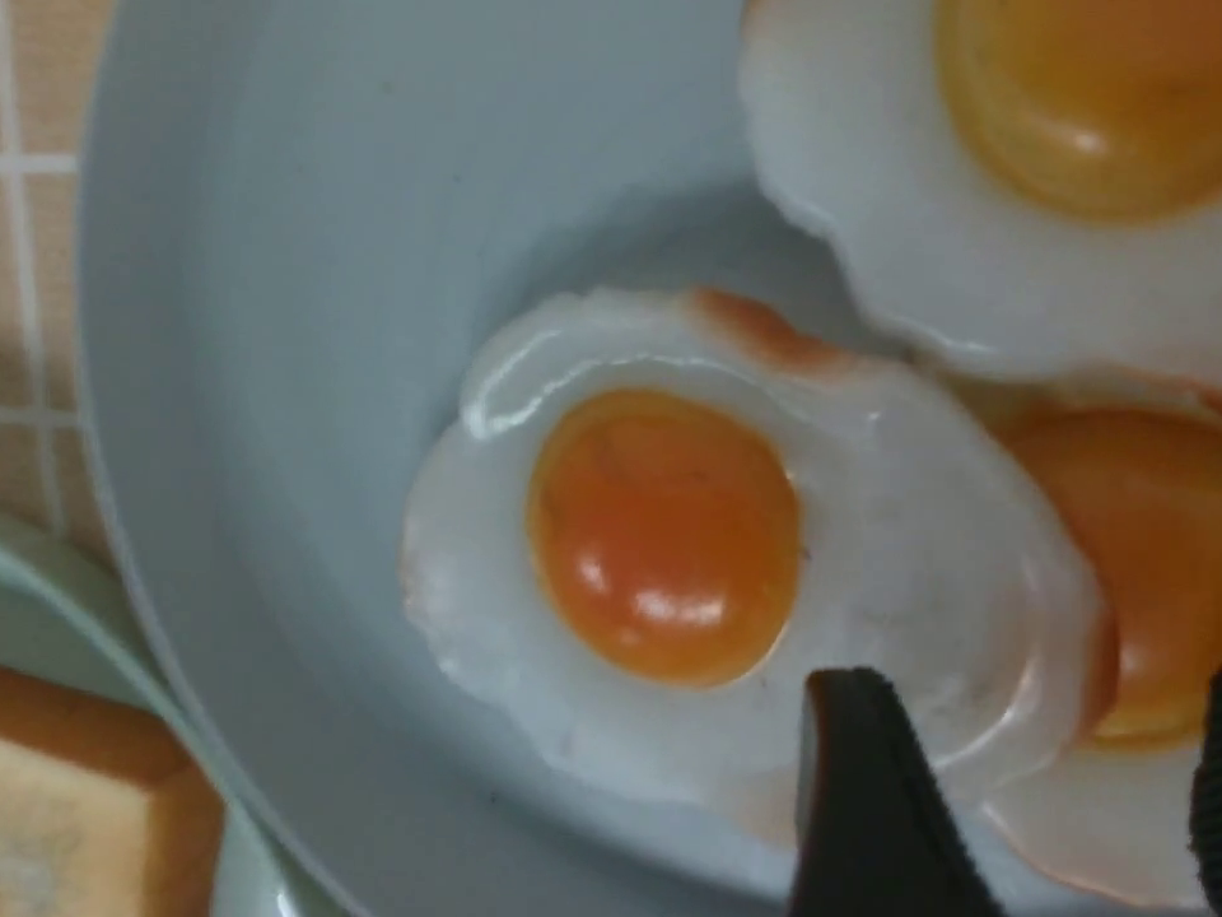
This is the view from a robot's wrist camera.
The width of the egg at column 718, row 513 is 8.3cm.
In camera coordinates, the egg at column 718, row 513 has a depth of 13.1cm.
